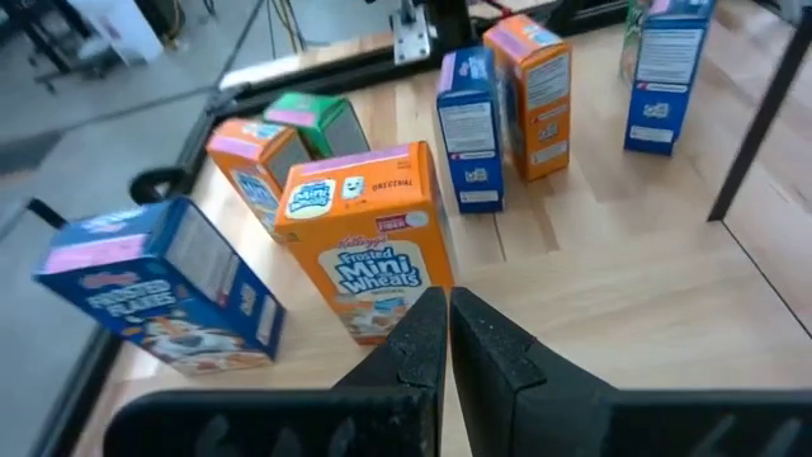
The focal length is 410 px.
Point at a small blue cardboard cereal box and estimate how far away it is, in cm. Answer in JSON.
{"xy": [142, 264], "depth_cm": 19.4}
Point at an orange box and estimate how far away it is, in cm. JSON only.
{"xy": [362, 224], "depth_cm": 17.8}
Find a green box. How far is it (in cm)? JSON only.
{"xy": [320, 114], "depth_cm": 32.0}
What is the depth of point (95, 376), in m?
0.349
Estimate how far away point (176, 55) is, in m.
3.407
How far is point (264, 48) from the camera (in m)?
3.079
